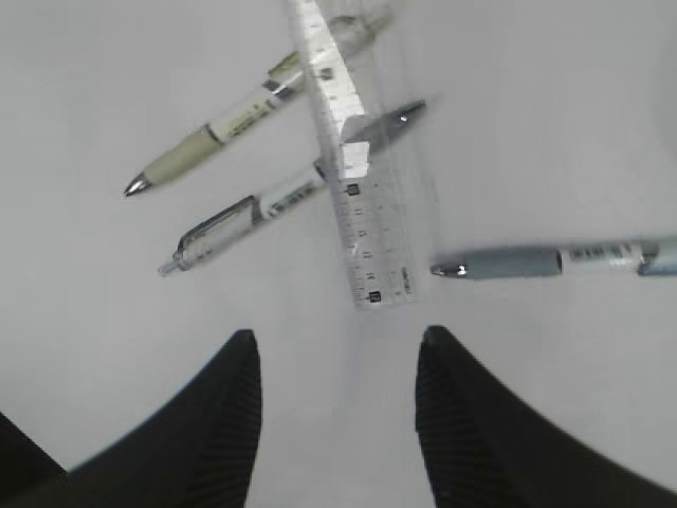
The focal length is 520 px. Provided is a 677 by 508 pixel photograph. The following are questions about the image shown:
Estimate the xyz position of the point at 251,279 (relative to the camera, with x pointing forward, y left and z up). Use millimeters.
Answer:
(255, 44, -23)

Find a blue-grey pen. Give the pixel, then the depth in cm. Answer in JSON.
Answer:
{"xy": [550, 259], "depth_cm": 22.9}

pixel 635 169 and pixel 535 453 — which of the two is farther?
pixel 635 169

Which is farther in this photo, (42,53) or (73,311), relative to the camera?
(73,311)

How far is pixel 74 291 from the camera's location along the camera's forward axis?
0.881 feet

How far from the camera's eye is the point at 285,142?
0.239 meters

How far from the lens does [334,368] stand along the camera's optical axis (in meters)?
0.259

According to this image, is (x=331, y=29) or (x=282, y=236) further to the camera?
(x=282, y=236)

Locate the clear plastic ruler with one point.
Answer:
(349, 175)

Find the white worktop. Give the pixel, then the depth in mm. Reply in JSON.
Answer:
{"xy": [550, 139], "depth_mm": 227}

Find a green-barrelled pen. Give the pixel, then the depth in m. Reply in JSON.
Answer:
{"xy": [227, 127], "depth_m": 0.234}

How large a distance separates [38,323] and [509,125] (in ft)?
0.839

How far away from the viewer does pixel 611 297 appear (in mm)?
238

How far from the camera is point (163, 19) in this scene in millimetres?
235

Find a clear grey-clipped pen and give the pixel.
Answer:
(280, 202)

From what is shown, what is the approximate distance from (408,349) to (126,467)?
0.644ft

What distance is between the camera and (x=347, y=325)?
0.833 feet

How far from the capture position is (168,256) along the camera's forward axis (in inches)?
10.11

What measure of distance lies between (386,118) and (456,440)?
0.165 meters

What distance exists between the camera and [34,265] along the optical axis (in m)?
0.269

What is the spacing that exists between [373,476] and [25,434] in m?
0.195

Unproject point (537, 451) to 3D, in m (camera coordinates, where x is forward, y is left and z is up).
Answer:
(0.071, -0.027, -0.030)
